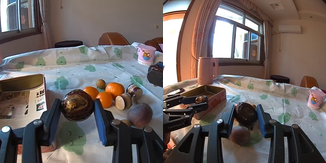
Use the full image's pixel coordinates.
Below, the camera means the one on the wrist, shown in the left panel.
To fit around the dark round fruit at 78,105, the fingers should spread 1.4 inches.
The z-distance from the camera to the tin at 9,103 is 9.1 inches.
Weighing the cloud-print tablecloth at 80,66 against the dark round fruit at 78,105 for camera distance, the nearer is the dark round fruit.
